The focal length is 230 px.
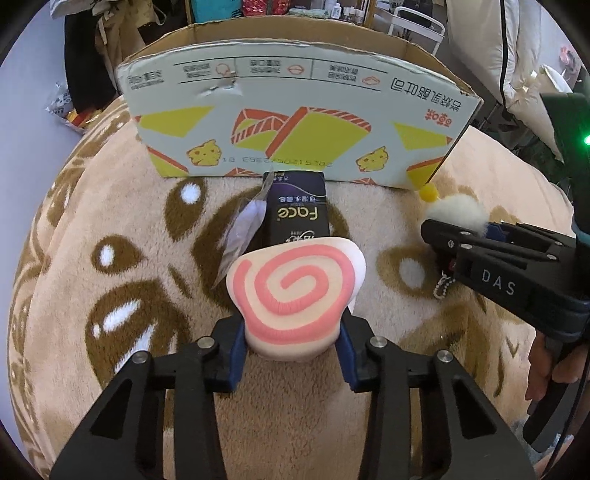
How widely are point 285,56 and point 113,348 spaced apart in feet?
0.73

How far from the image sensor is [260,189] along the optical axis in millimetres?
181

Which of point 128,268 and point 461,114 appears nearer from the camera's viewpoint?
point 461,114

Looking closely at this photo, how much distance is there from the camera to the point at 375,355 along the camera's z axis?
0.07 m

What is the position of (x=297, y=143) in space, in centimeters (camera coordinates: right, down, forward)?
(0.4, -6.7, 14.7)

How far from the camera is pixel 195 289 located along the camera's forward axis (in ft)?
0.48

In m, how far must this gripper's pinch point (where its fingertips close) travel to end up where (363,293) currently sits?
0.06

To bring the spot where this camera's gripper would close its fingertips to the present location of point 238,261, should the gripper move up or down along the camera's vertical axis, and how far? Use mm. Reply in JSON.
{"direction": "up", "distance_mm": 24}

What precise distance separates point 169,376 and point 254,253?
0.07 m

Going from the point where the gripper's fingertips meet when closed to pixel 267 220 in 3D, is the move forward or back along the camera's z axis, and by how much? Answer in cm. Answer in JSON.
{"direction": "forward", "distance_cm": 2.3}

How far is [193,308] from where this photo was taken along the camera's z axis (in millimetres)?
143

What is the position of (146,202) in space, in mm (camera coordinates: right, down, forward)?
(-125, -33, 165)

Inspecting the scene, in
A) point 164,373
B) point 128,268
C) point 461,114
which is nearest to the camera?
point 164,373

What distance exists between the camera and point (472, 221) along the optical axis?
130mm

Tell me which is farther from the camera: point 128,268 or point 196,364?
point 128,268

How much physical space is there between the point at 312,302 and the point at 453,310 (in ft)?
0.47

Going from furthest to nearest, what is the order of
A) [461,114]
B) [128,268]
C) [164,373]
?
[128,268] → [461,114] → [164,373]

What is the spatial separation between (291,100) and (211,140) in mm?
63

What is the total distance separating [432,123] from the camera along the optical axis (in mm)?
120

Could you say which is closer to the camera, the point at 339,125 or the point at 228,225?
the point at 339,125

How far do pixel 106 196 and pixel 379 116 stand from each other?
24.6 cm

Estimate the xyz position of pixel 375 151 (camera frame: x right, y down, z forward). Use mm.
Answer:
(62, -65, 150)

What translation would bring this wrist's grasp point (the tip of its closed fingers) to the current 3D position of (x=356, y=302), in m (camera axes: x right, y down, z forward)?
(0.046, 0.009, 0.022)

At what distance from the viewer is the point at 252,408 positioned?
4.72 inches

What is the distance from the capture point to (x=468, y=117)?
10.7 cm

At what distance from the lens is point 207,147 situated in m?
0.15

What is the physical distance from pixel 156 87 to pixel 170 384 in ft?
0.50
